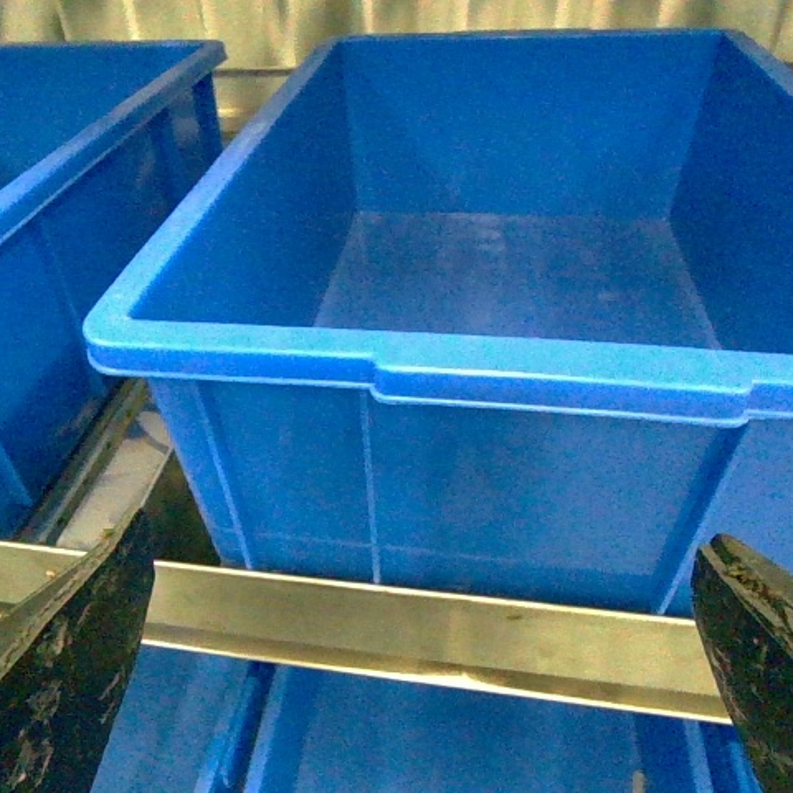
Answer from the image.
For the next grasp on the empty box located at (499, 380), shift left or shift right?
right
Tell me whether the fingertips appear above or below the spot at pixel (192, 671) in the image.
above
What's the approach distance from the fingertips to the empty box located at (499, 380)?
about 11.0 centimetres
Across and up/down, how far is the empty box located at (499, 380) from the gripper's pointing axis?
right: 3.4 centimetres, down: 3.0 centimetres
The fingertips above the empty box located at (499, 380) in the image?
no
